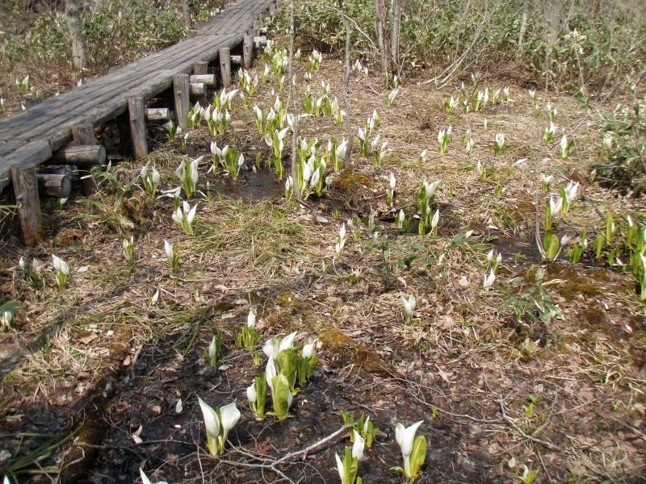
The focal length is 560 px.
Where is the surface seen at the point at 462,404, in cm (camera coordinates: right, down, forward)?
(60, 70, 238)

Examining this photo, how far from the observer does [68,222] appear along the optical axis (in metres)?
3.54

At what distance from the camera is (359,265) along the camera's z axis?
327 cm

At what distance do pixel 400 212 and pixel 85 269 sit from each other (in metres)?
1.94

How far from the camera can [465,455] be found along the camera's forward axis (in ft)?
6.91

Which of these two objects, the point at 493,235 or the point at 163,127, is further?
the point at 163,127

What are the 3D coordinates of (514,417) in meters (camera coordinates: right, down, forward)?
(0.79, 0.72, 2.28)

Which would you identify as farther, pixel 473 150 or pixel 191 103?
pixel 191 103

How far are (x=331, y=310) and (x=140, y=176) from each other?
1792mm

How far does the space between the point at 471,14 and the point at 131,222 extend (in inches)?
241

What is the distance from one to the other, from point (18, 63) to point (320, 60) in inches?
172

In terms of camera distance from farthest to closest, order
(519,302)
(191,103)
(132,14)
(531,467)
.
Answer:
(132,14) → (191,103) → (519,302) → (531,467)

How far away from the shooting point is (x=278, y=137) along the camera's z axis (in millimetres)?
4438

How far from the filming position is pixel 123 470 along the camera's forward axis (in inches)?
79.6

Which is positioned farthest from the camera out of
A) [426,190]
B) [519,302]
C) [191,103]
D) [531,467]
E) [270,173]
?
[191,103]

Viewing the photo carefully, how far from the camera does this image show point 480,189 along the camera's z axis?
4.37 m

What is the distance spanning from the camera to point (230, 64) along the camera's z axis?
300 inches

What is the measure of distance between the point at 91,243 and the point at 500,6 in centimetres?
760

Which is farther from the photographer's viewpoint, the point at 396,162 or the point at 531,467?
the point at 396,162

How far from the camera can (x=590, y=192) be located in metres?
4.36

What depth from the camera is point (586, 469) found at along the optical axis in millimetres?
2020

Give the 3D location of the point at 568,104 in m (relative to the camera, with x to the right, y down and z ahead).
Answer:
(2.97, -1.66, 6.71)

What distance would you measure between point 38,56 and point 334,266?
6.36 m
